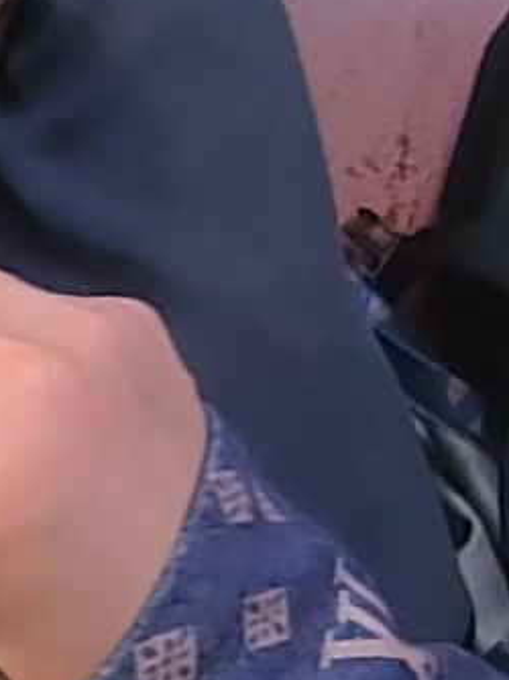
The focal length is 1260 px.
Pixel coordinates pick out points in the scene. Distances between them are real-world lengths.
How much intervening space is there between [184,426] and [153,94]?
0.480 feet

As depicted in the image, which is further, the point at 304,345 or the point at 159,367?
the point at 304,345

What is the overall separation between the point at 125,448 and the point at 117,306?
0.029 m

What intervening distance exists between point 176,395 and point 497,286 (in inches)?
12.91

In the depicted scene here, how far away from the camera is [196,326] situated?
34.4 centimetres

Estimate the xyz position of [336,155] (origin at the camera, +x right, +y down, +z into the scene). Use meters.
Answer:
(0.038, -0.085, 0.578)

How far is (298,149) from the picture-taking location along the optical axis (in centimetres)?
37.6

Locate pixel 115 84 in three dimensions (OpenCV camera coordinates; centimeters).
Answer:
(-3.8, -7.0, 34.6)

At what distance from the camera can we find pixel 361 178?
57.7cm

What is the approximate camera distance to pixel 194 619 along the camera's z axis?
0.693 feet

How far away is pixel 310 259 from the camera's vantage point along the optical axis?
372mm

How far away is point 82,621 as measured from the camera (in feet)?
0.659

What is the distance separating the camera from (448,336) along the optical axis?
0.555m

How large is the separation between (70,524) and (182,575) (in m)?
0.024

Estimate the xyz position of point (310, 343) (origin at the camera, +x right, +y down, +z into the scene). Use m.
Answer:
(0.016, 0.001, 0.361)

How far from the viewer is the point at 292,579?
231 millimetres

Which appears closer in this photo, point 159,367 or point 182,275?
point 159,367

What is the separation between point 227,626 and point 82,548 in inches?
1.30

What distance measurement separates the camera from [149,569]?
0.210m
